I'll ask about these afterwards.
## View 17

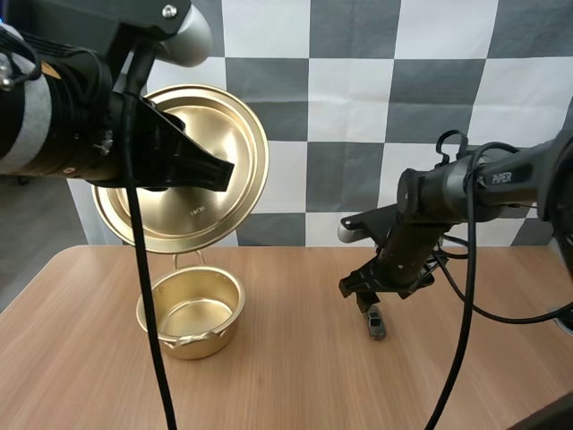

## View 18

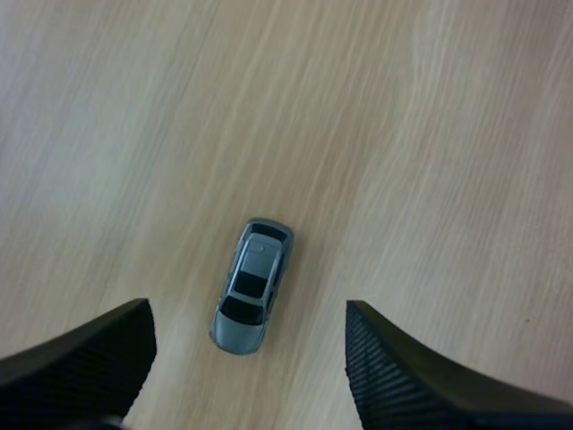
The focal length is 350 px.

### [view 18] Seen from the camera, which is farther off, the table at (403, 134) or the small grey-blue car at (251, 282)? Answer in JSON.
{"estimate": "table"}

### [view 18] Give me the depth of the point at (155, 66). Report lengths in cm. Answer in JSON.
{"estimate_cm": 18.1}

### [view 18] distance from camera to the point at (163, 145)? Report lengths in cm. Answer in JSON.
{"estimate_cm": 18.1}

